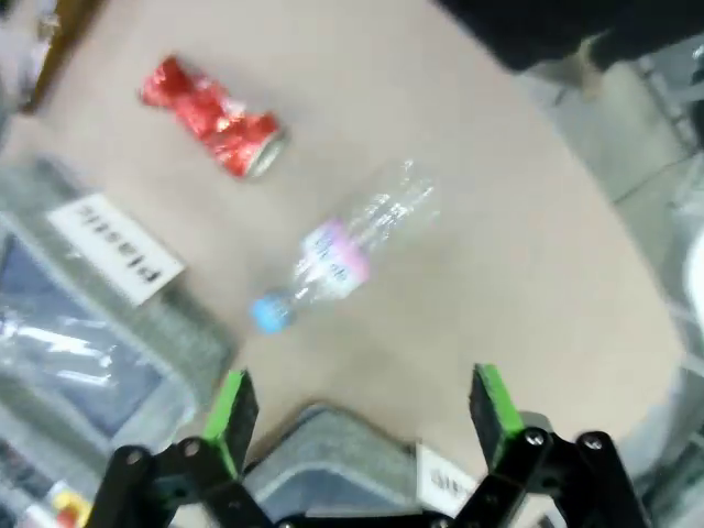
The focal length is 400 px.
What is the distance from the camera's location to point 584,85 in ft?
3.60

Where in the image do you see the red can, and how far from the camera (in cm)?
(215, 116), 27.5 cm

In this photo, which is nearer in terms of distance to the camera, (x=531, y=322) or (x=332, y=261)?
(x=332, y=261)

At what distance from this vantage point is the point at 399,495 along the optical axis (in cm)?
28.7

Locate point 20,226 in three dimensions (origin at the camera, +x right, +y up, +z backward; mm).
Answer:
(-237, 32, -213)

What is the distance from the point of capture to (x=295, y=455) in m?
0.29

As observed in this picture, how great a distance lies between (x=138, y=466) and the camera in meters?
0.09

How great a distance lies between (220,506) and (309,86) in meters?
0.32

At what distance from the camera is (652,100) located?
1.11 metres

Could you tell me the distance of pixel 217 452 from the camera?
108mm

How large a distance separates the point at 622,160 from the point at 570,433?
3.877ft

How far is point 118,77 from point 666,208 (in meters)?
1.68

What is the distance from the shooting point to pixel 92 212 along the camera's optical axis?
28.5 centimetres

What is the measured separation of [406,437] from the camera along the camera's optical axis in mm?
374

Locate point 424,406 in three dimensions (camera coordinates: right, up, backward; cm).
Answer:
(6.9, -13.1, -36.9)

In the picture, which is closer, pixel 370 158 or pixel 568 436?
pixel 370 158

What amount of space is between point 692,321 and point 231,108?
1906 mm

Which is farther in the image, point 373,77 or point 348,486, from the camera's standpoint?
point 348,486
